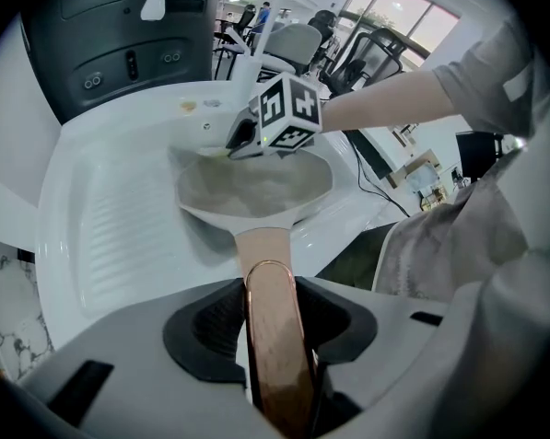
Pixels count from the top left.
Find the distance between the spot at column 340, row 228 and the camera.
approximately 22.9 cm
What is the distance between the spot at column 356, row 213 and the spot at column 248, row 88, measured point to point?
approximately 35.6 cm
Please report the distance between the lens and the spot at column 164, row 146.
approximately 22.7 cm
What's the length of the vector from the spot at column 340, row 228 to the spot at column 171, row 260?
approximately 26.3 cm
